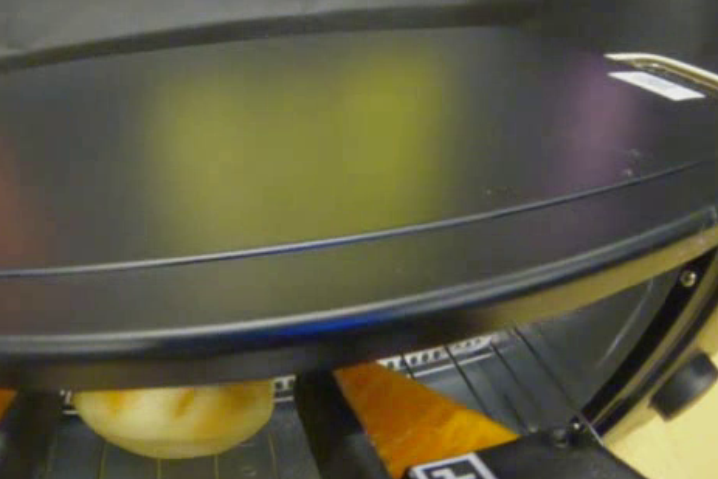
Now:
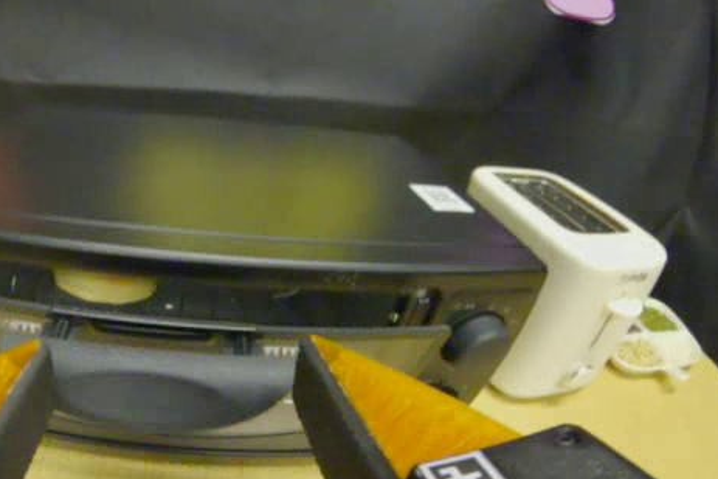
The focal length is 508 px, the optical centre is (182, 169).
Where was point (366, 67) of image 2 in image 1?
out of view
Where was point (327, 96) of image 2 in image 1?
[378, 11]
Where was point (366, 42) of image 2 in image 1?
out of view
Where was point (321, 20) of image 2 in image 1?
out of view
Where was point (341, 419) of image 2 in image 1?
on the gripper
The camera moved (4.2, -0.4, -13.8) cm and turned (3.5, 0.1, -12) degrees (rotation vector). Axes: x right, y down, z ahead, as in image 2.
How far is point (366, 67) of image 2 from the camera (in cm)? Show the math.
Same point in image 1: out of view, so can't triangulate
Estimated depth ≈ 58.2 cm
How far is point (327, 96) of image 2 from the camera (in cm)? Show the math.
Same point in image 1: (378, 11)
Lens distortion: too large to triangulate
Estimated depth ≈ 58.8 cm
